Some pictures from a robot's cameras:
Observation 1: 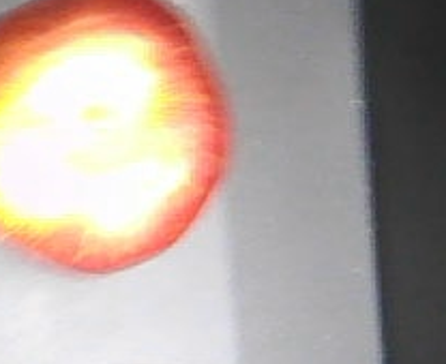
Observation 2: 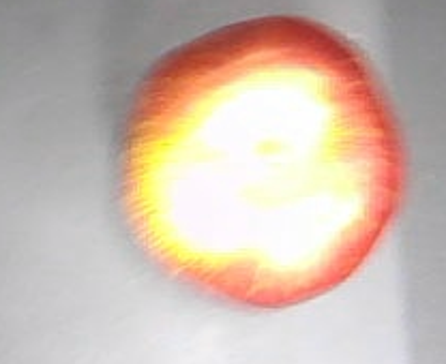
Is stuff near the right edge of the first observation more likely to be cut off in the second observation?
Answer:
Yes.
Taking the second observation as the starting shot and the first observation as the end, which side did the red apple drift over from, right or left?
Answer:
Right.
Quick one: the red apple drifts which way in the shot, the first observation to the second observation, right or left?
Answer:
Right.
